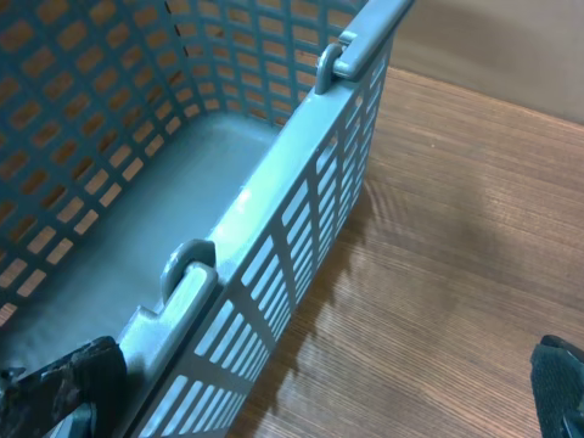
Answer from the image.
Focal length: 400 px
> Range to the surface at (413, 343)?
362 mm.
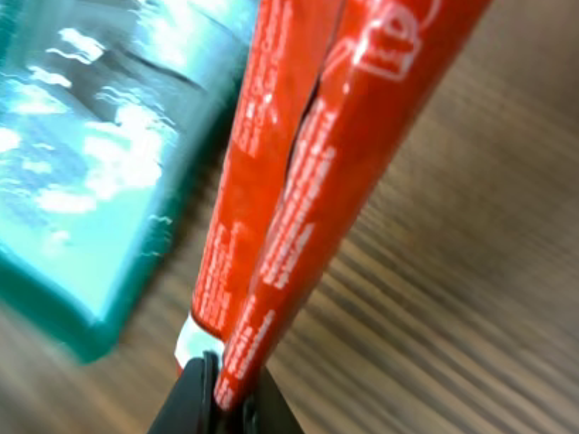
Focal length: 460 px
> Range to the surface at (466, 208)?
100 mm.
